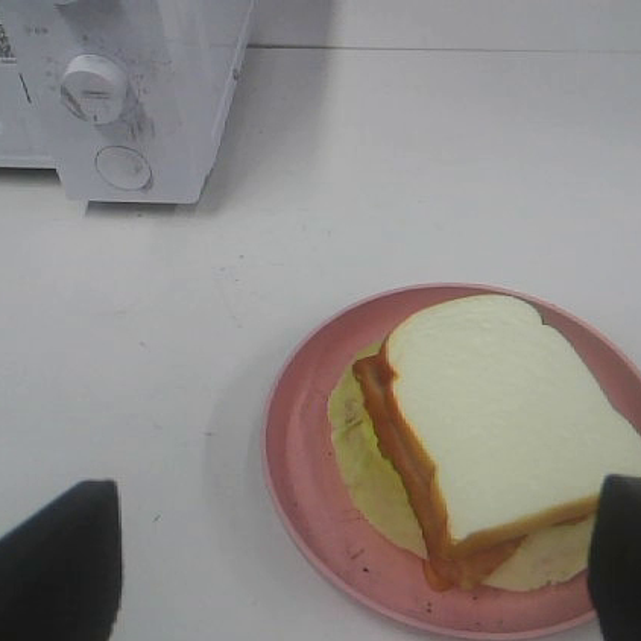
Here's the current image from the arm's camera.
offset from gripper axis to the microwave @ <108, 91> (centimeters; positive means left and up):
(+13.8, +4.5)
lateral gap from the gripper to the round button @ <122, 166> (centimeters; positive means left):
+14.7
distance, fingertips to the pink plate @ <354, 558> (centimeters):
26.1
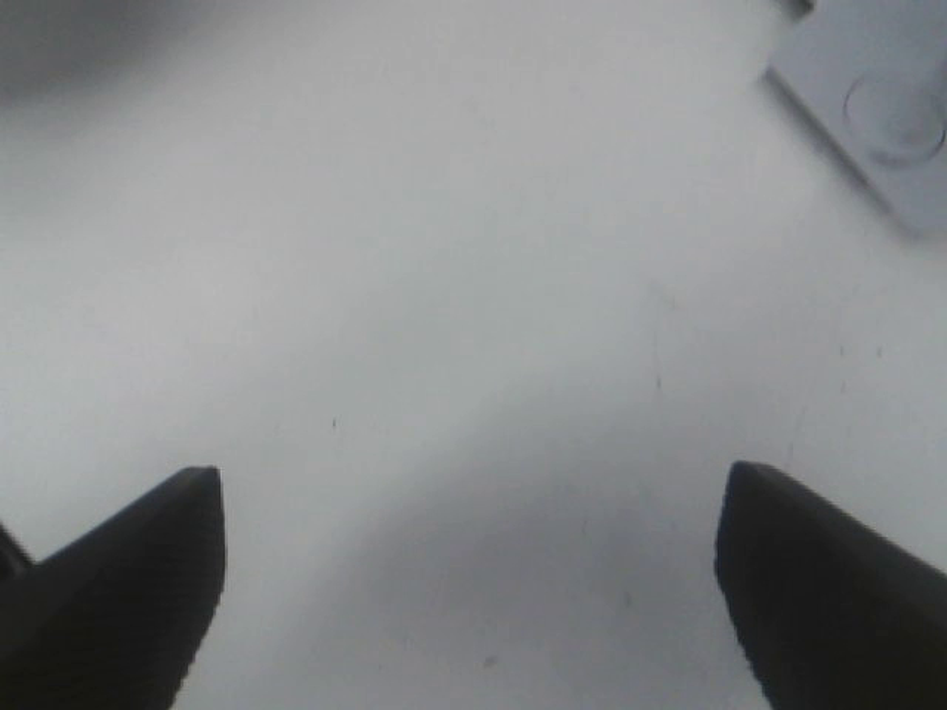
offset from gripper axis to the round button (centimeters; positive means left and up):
(-15.0, +4.7)
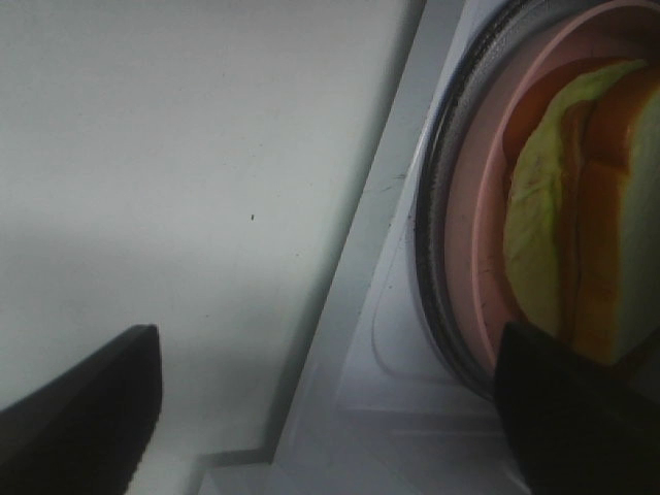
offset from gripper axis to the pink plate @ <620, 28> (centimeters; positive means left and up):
(-14.6, +7.2)
